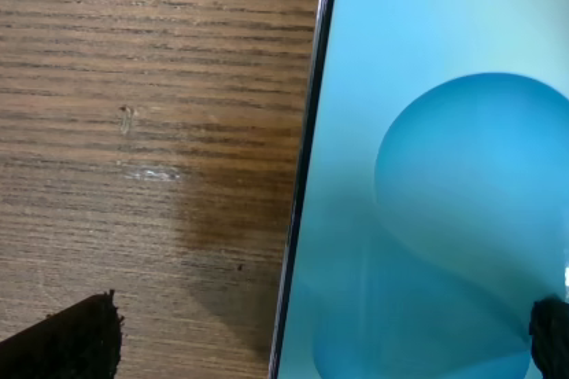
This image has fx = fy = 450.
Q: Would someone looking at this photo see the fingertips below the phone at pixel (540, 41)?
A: Yes.
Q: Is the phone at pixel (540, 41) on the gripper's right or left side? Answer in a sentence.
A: To reach the phone at pixel (540, 41), the hand has to go right.
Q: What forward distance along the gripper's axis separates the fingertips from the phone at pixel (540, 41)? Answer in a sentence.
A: Along the gripper's pointing direction, the phone at pixel (540, 41) lies ahead of the fingertips by 0.2 in.
